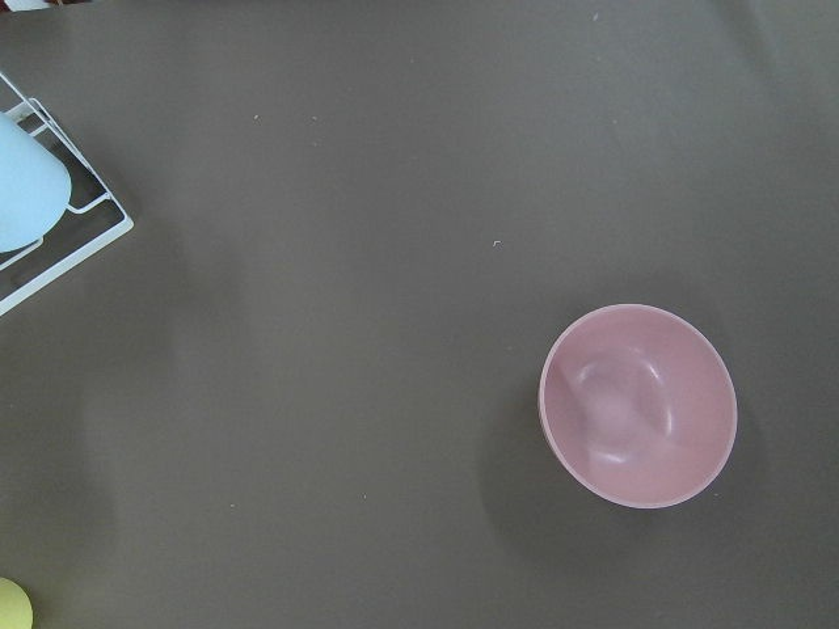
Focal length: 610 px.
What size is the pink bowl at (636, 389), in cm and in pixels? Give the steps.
Physical size: about 13.2 cm
Edges: (564, 331), (713, 480)
Size in the image = sqrt((713 - 564)^2 + (480 - 331)^2) = 211 px
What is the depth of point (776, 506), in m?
0.441
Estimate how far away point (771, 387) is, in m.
0.464
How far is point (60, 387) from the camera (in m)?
0.419
